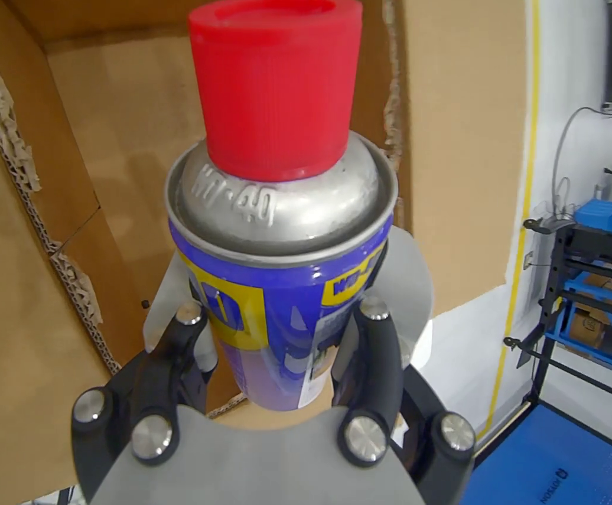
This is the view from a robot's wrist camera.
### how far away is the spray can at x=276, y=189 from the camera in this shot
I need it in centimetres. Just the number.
6.3

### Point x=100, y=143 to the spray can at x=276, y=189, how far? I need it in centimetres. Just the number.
26.0

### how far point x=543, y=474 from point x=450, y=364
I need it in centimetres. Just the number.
155.5

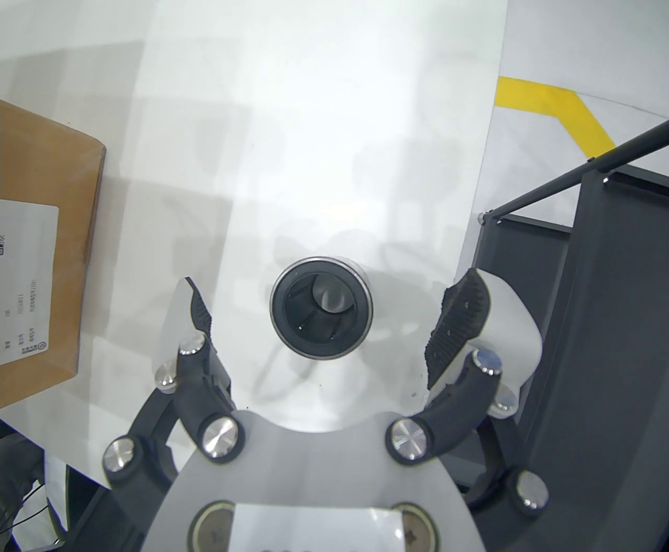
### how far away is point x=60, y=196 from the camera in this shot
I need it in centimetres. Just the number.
18.8

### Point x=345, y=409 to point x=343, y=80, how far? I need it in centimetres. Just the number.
24.8

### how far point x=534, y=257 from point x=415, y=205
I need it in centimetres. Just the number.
73.0

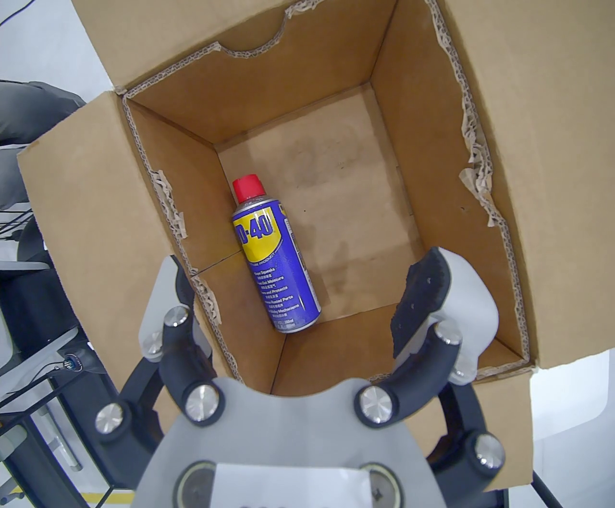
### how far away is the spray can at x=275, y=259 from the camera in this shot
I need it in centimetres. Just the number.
26.1

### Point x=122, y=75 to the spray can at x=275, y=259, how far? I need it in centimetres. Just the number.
20.3

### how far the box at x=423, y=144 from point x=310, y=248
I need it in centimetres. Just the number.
18.0

